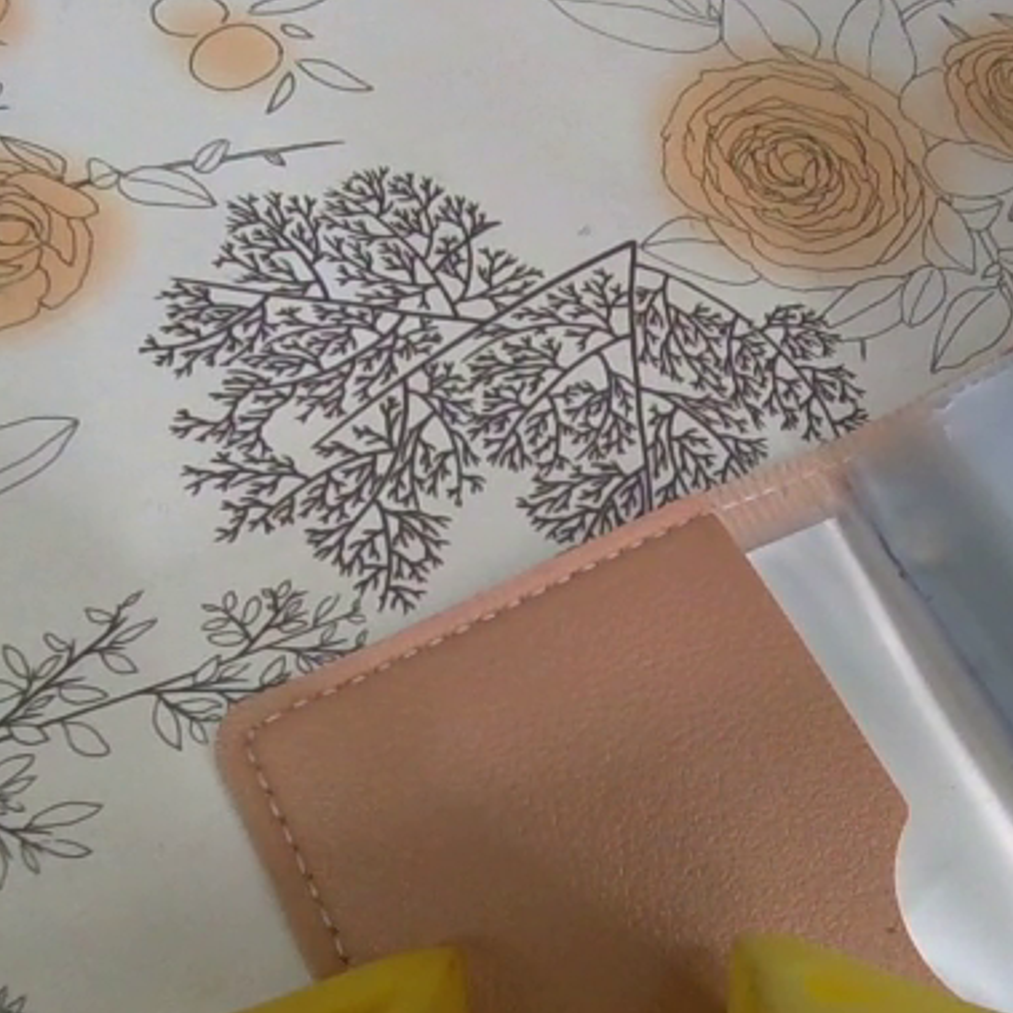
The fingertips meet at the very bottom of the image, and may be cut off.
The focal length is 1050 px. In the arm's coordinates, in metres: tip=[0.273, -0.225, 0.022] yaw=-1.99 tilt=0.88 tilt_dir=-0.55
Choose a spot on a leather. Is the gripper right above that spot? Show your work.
Leather: pixel (602, 779)
Where the gripper would land: (588, 999)
Gap right in the picture ≈ 0.001 m
Gap up in the picture ≈ 0.021 m
Picture right, in the arm's axes = (cos(yaw), sin(yaw)) = (cos(-1.99), sin(-1.99)) = (-0.407, -0.913)
Picture up, in the arm's axes = (-sin(yaw), cos(yaw)) = (0.913, -0.407)
Move = gap right × picture right + gap up × picture up = 0.001 × (-0.407, -0.913) + 0.021 × (0.913, -0.407) = (0.019, -0.009) m
New position = tip + move = (0.273, -0.225) + (0.019, -0.009) = (0.292, -0.234) m
Length of the move = √(0.019² + (-0.009)²) = 0.021 m
Lined up (within 0.02 m)? 0.021 ≥ 0.02, so no
